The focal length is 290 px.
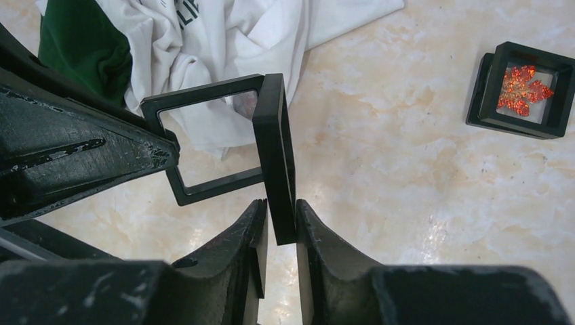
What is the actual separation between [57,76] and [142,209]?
23.5 centimetres

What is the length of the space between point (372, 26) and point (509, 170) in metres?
0.20

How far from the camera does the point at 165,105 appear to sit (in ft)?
0.51

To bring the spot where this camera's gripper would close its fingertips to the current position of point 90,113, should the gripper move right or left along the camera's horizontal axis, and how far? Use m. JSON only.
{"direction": "left", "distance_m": 0.088}

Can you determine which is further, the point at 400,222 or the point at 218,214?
the point at 218,214

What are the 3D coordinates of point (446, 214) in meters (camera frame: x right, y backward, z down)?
(0.152, -0.279, 0.048)

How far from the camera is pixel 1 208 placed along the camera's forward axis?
5.10 inches

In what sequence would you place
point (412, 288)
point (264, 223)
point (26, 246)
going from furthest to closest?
point (26, 246), point (264, 223), point (412, 288)

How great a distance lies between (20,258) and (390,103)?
499 millimetres

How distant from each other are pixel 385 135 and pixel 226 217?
193 millimetres

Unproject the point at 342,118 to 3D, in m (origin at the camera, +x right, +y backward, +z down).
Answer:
(0.057, -0.309, -0.049)

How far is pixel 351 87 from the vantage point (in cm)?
31.0

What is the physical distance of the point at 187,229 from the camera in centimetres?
33.7

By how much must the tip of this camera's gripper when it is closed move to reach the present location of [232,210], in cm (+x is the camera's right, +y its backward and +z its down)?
(-5.7, -17.8, 3.1)

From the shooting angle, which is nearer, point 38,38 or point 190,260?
point 190,260

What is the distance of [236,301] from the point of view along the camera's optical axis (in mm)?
68

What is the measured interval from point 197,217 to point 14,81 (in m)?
0.23

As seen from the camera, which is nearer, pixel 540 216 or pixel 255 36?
pixel 540 216

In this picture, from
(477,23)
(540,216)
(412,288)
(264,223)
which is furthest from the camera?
(477,23)

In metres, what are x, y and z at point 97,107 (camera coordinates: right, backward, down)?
(-0.098, -0.150, -0.029)

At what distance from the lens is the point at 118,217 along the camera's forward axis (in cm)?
35.9

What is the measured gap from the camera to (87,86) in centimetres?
30.8

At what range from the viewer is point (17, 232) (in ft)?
1.30

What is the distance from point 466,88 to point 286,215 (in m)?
0.25

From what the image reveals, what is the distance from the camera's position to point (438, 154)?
285 mm

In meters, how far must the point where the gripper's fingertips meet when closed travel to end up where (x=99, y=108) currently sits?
0.11

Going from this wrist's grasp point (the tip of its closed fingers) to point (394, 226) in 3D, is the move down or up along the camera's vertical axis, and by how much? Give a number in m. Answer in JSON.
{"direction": "down", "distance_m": 0.041}
